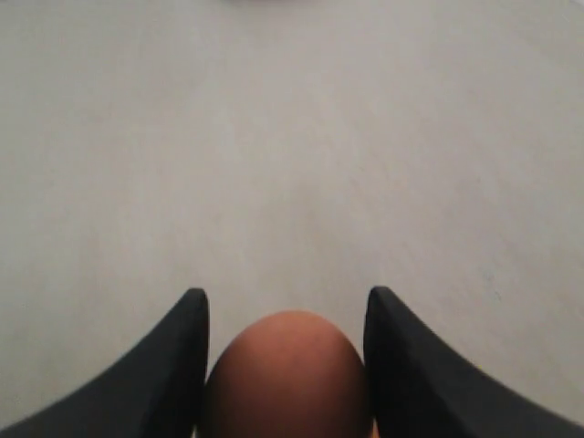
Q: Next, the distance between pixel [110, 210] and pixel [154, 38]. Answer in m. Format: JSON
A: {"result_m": 0.255}
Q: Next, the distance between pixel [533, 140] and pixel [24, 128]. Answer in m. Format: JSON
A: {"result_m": 0.403}
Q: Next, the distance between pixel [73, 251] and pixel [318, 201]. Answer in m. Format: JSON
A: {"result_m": 0.158}
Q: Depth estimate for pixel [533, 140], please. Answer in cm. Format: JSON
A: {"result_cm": 33.7}
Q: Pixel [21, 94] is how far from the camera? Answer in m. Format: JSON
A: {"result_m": 0.413}
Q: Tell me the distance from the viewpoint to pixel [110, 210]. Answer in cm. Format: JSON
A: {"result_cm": 30.5}
